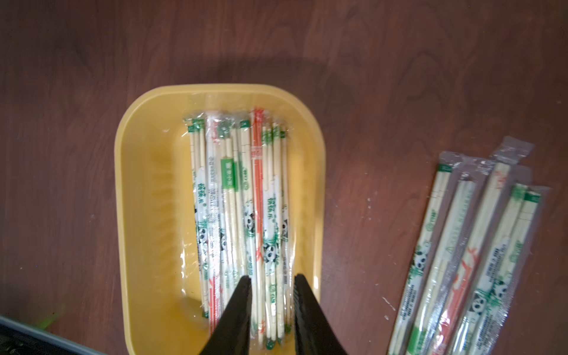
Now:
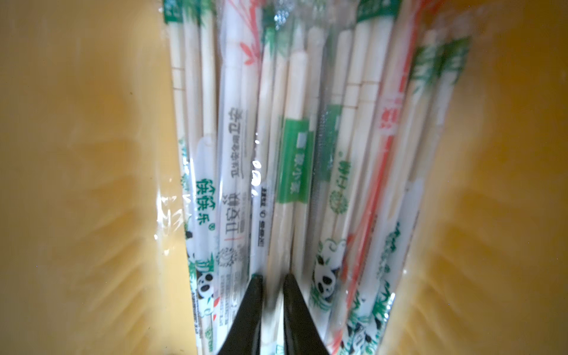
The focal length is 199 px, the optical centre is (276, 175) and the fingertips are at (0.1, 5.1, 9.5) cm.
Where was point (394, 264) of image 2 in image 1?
[276, 213]
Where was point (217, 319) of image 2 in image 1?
[208, 253]
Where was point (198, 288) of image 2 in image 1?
[199, 237]
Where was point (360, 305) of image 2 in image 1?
[265, 233]
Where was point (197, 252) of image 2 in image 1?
[199, 217]
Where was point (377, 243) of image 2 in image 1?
[265, 202]
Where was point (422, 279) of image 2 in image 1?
[300, 225]
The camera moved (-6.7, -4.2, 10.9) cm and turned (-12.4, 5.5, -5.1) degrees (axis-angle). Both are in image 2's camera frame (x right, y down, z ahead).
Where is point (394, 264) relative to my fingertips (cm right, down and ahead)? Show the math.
Same point in image 1: (276, 213)
Lens distortion: small
Without the rotation = (276, 213) rotated by (12.4, -5.5, 5.1) degrees = (256, 169)
Disparity in x = 256 - 394 = -138 px
Pixels from centre = 256 - 276 = -20 px
Depth = (focal length * move right - pixels from centre * move ahead) / disparity = (199 * (-6.7) - (-20) * 10.9) / (-138) = (-1333.3 - (-218)) / (-138) = -1115.3 / (-138) = 8.1 cm
Right of the camera ≈ 4.8 cm
Down from the camera ≈ 3.3 cm
From the fingertips = (right, down, depth) - fingertips = (4.8, 3.3, 8.1) - (0.1, 5.1, 9.5) = (4.7, -1.8, -1.4) cm
Between the fingers? no
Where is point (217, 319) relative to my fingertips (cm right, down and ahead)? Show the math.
Same point in image 1: (208, 253)
Lens distortion: small
Without the rotation = (208, 253) rotated by (12.4, -5.5, 5.1) degrees = (186, 202)
Disparity in y = 202 - 319 = -117 px
Pixels from centre = 202 - 175 = 27 px
Depth = (focal length * move down - pixels from centre * move ahead) / disparity = (199 * (-4.2) - 27 * 10.9) / (-117) = (-835.8 - 294.3) / (-117) = -1130.1 / (-117) = 9.7 cm
Right of the camera ≈ -2.9 cm
Down from the camera ≈ 6.5 cm
From the fingertips = (right, down, depth) - fingertips = (-2.9, 6.5, 9.7) - (0.1, 5.1, 9.5) = (-3.0, 1.4, 0.2) cm
Between the fingers? maybe
